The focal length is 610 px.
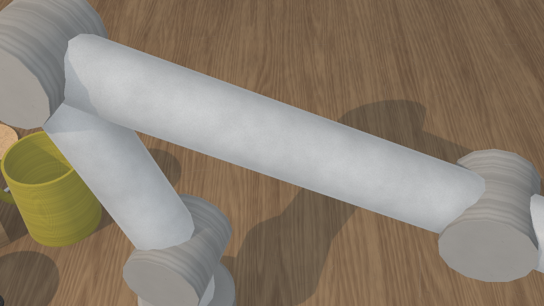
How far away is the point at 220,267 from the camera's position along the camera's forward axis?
0.590 meters

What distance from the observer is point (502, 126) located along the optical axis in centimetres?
78.7

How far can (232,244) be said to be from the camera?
2.142ft

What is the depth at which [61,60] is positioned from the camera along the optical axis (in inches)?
15.45

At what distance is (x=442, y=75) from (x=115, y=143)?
1.839ft

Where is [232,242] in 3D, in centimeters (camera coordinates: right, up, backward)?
(-4.2, -9.7, -65.5)

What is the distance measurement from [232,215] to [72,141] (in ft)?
0.927

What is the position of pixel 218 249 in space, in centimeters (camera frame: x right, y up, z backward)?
(-4.6, -8.3, -52.4)

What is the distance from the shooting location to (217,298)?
566 millimetres

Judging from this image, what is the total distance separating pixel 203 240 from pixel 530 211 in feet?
0.835

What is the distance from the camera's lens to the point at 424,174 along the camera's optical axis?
1.442 ft

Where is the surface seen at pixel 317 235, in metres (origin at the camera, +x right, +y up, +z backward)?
(0.050, -0.089, -0.662)

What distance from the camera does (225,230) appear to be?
535 mm

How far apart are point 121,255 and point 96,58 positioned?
30.0cm

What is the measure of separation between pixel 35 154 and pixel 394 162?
0.404 m

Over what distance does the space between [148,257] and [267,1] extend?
627 mm

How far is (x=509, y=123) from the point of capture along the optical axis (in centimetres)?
79.1

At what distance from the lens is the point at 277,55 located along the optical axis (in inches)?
35.37
